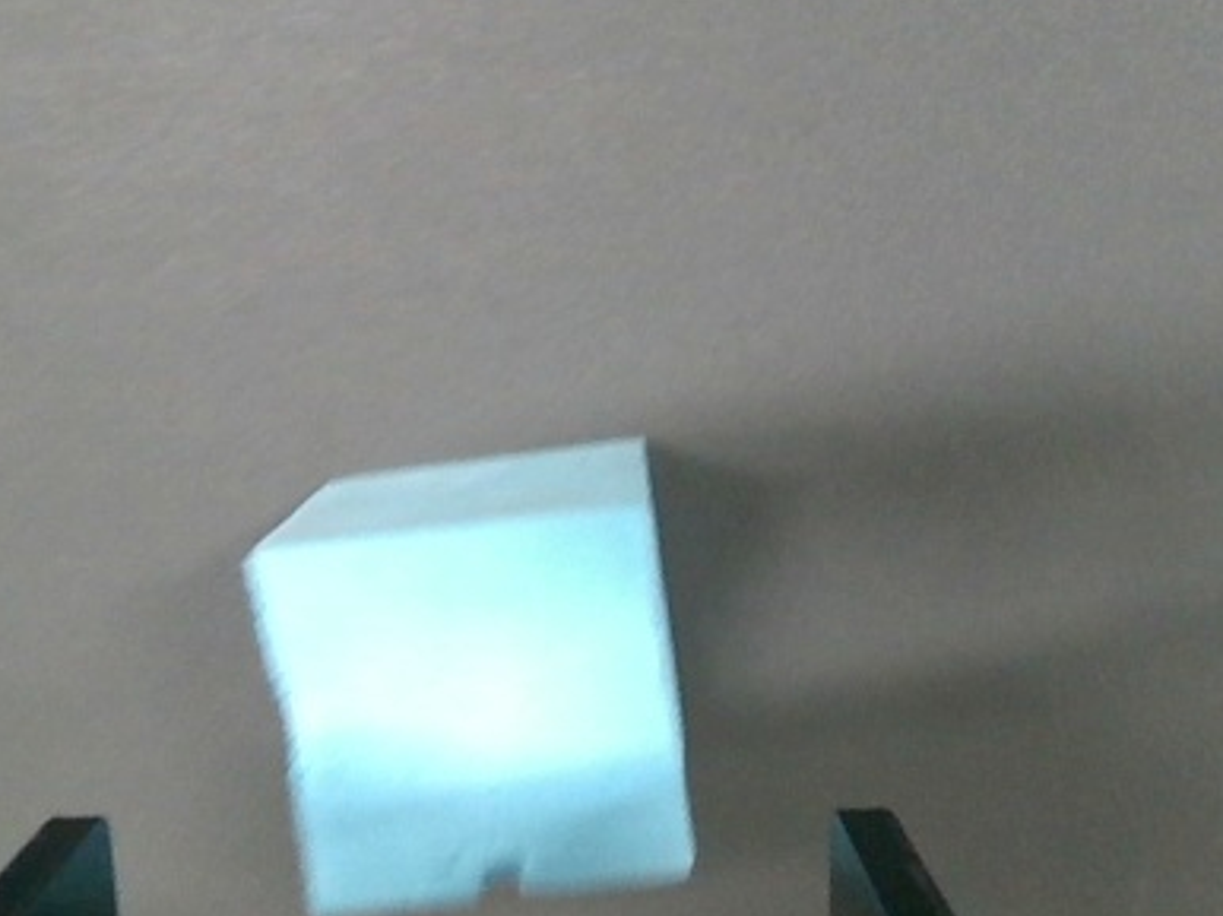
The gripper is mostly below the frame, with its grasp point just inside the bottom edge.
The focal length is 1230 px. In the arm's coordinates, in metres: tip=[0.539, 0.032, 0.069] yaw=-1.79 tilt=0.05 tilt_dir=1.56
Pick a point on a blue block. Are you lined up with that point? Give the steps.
Blue block: at (464, 635)
Going straight down, the gripper lands at: (496, 816)
Error right in the image ~ -0.004 m
Error up in the image ~ 0.029 m
Image right, in the arm's axes = (cos(yaw), sin(yaw)) = (cos(-1.79), sin(-1.79)) = (-0.217, -0.976)
Image up, in the arm's axes = (-sin(yaw), cos(yaw)) = (0.976, -0.217)
Move = error right * image right + error up * image up = -0.004 * (-0.217, -0.976) + 0.029 * (0.976, -0.217) = (0.029, -0.002) m
New position = tip + move = (0.539, 0.032) + (0.029, -0.002) = (0.568, 0.030) m
Distance to move = sqrt(0.029**2 + (-0.002)**2) = 0.029 m
Lined up (within 0.02 m)? 0.029 >= 0.02, so no
